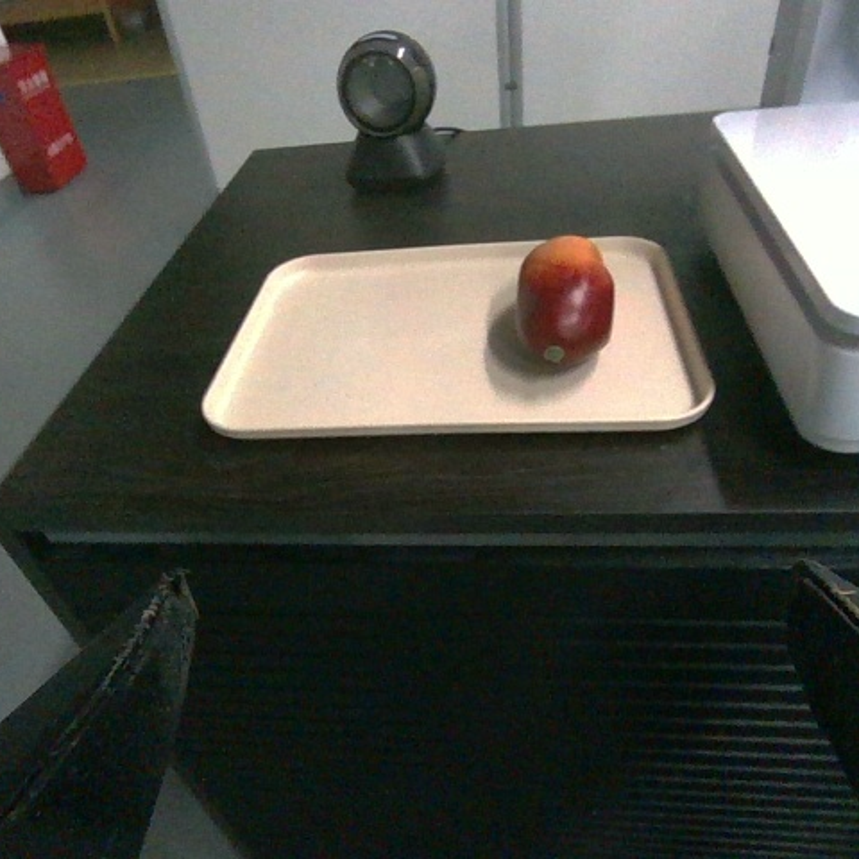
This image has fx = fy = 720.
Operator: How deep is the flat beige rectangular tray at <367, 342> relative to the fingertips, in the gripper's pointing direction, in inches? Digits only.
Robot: 15.5
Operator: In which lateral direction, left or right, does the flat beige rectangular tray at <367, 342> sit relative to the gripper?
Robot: left
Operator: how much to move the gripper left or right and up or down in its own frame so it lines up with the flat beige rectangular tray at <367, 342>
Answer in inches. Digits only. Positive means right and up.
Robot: -1.7, -4.9
